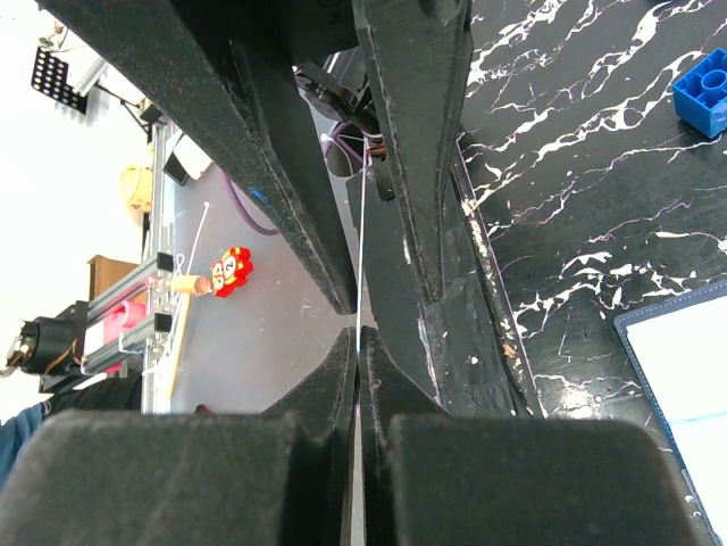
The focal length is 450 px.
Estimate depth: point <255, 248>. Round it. 62 cm
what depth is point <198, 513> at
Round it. 3 cm
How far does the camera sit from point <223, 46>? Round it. 8 cm
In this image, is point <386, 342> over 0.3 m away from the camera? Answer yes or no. yes
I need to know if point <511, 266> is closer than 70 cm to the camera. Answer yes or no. yes
